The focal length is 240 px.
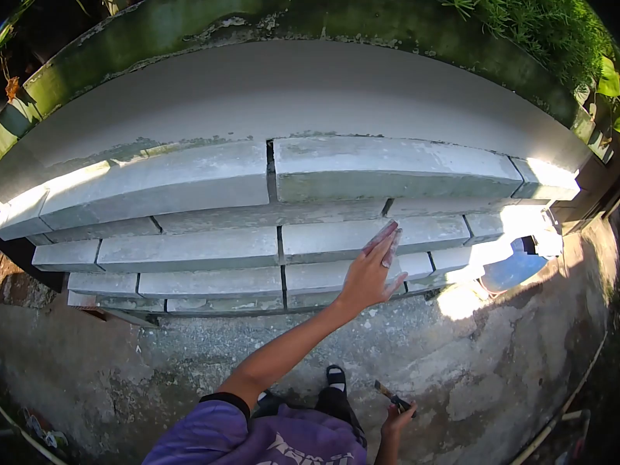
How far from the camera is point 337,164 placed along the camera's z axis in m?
0.36

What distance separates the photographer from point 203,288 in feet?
2.59

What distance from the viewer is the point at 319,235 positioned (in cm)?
61.2

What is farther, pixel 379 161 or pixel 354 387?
pixel 354 387

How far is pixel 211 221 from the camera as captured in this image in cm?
56.1

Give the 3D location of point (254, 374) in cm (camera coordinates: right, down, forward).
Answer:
(-9.5, 24.7, 35.4)

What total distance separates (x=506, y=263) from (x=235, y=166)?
179.0 centimetres

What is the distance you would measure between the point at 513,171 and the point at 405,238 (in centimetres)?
36.1

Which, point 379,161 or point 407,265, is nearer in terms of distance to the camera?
point 379,161

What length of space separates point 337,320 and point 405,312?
1343mm

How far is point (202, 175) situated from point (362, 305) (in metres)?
0.35

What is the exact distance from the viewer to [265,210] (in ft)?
1.83

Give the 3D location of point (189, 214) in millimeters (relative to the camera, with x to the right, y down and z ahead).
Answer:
(-288, -44, 519)

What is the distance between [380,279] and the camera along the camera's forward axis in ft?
1.36

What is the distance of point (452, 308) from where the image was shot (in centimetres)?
154.0

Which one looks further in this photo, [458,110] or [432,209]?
[432,209]

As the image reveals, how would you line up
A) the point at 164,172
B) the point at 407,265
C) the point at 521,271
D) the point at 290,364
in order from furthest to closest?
the point at 521,271 → the point at 407,265 → the point at 290,364 → the point at 164,172

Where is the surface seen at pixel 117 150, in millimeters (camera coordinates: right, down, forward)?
(-367, -159, 324)

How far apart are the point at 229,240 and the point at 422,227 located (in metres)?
0.54

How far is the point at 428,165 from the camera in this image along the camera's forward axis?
379 mm

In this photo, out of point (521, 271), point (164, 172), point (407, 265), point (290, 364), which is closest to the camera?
point (164, 172)

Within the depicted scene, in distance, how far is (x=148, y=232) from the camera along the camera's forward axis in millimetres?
564

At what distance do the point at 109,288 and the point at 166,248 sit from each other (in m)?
0.52
